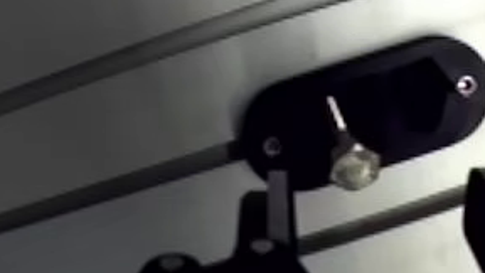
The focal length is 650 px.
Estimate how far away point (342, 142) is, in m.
0.222
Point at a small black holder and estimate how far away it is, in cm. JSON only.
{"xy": [408, 90], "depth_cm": 25.1}
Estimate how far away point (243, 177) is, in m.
0.268
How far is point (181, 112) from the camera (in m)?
0.260
